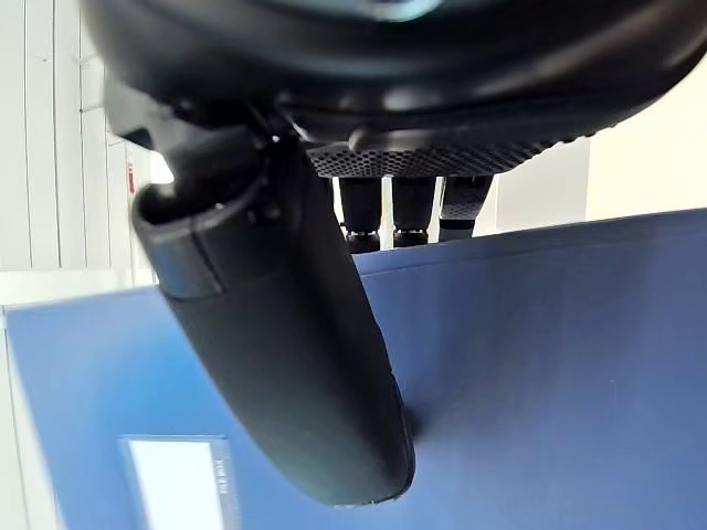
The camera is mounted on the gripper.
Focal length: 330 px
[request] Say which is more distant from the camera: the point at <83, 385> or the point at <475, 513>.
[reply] the point at <83, 385>
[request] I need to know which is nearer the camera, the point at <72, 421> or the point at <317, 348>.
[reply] the point at <317, 348>
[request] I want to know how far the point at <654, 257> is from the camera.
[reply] 10.2 centimetres
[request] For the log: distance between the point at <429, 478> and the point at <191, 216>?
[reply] 12.7 centimetres
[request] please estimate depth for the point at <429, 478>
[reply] 12.7 centimetres
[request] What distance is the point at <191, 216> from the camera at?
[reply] 5.0 centimetres
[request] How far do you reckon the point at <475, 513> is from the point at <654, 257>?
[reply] 11.0 centimetres
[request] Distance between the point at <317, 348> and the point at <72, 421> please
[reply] 17.3 centimetres
